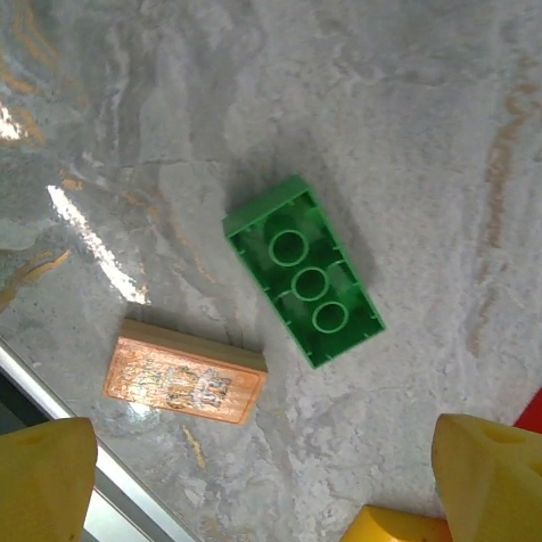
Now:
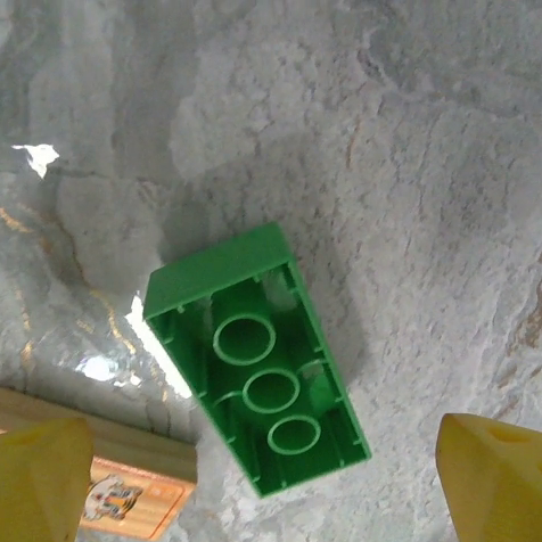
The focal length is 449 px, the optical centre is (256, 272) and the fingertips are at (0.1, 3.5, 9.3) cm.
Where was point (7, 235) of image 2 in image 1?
[128, 208]
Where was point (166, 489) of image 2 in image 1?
[247, 377]
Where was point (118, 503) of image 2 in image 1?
[215, 393]
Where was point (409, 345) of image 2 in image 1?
[404, 256]
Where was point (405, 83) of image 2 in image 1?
[366, 74]
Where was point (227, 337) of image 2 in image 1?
[277, 248]
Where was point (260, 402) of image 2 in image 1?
[304, 294]
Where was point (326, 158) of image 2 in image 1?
[323, 130]
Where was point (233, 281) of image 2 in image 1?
[278, 206]
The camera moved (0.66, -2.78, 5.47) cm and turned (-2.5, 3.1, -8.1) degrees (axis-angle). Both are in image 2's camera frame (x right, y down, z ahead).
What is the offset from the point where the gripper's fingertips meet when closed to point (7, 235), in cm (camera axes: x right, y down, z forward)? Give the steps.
Match in image 1: (128, 208)
Lens distortion: small
Corrected for the turn = (128, 208) rotated by (2.5, -3.1, 8.1) degrees = (112, 167)
Parallax in x = 112 - 7 = 105 px
Pixels from centre = 112 - 256 = -144 px
Depth = (focal length * move right - pixels from centre * move ahead) / parallax = (449 * 0.66 - (-144) * 5.47) / 105 = (296.34 - (-787.68)) / 105 = 1084.02 / 105 = 10.3 cm
Right of the camera = (x - centre x) * depth / focal length = (7 - 256) * 10.3 / 449 = -5.7 cm
Down from the camera = (y - centre y) * depth / focal length = (235 - 272) * 10.3 / 449 = -0.8 cm
From the fingertips = (right, down, depth) - fingertips = (-5.7, -0.8, 10.3) - (0.1, 3.5, 9.3) = (-5.8, -4.3, 1.0) cm
Between the fingers? no
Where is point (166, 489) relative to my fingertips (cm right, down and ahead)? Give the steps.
Match in image 1: (247, 377)
Lens distortion: small
Corrected for the turn = (247, 377) rotated by (2.5, -3.1, 8.1) degrees = (210, 353)
Parallax in y = 353 - 489 = -136 px
Pixels from centre = 353 - 272 = 81 px
Depth = (focal length * move down - pixels from centre * move ahead) / parallax = (449 * (-2.78) - 81 * 5.47) / (-136) = (-1248.22 - 443.07) / (-136) = -1691.29 / (-136) = 12.4 cm
Right of the camera = (x - centre x) * depth / focal length = (166 - 256) * 12.4 / 449 = -2.5 cm
Down from the camera = (y - centre y) * depth / focal length = (489 - 272) * 12.4 / 449 = 6.0 cm
From the fingertips = (right, down, depth) - fingertips = (-2.5, 6.0, 12.4) - (0.1, 3.5, 9.3) = (-2.6, 2.5, 3.1) cm
Between the fingers? no
